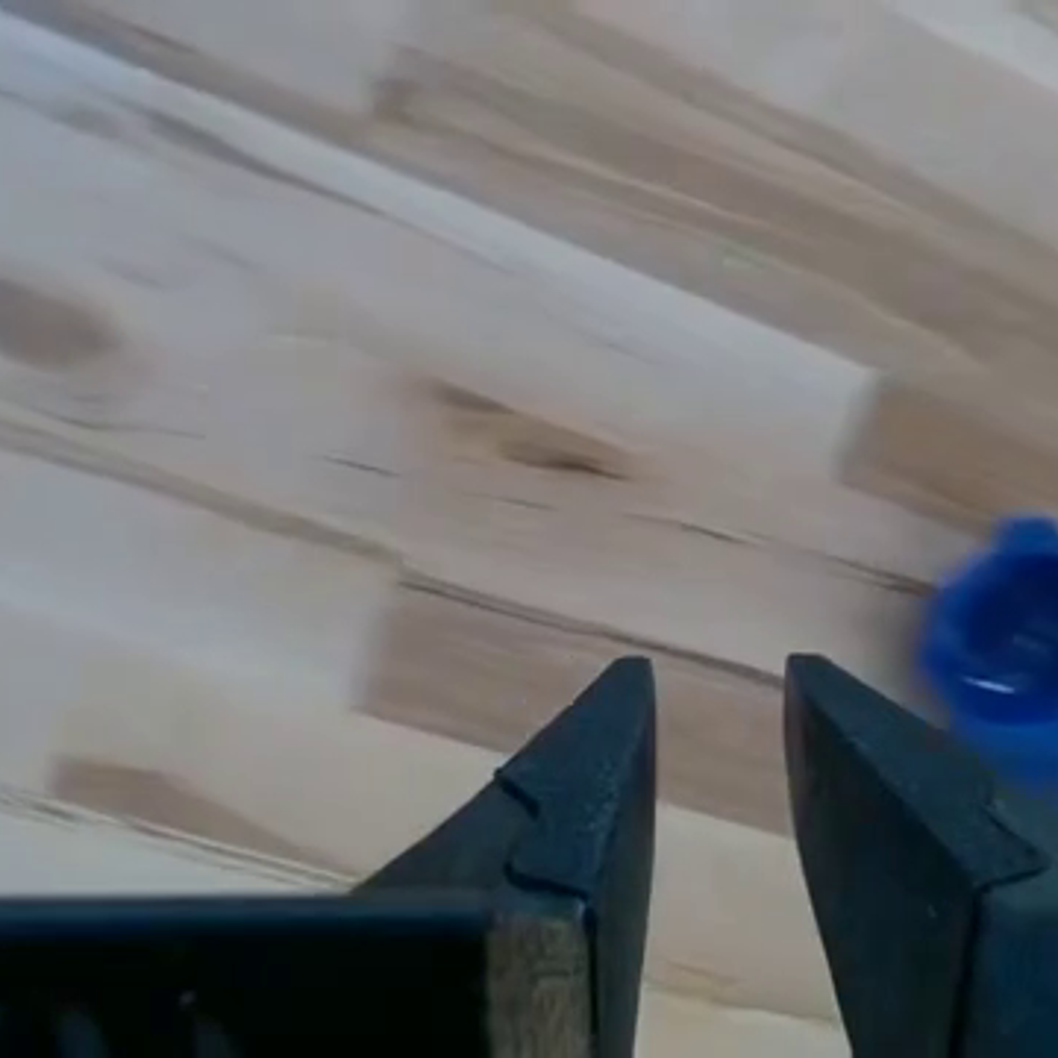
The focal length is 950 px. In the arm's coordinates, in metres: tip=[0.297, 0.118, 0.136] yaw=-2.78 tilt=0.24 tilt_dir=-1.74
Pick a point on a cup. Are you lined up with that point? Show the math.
Cup: pixel (1018, 630)
Where the gripper would land: (612, 519)
Gap right in the picture ≈ 0.111 m
Gap up in the picture ≈ -0.031 m
Picture right, in the arm's axes = (cos(yaw), sin(yaw)) = (cos(-2.78), sin(-2.78)) = (-0.935, -0.354)
Picture up, in the arm's axes = (-sin(yaw), cos(yaw)) = (0.354, -0.935)
Move = gap right * picture right + gap up * picture up = 0.111 * (-0.935, -0.354) + (-0.031) * (0.354, -0.935) = (-0.115, -0.010) m
New position = tip + move = (0.297, 0.118) + (-0.115, -0.010) = (0.182, 0.108) m
Distance to move = sqrt((-0.115)^2 + (-0.010)^2) = 0.115 m
Lined up (within 0.02 m)? 0.115 >= 0.02, so no
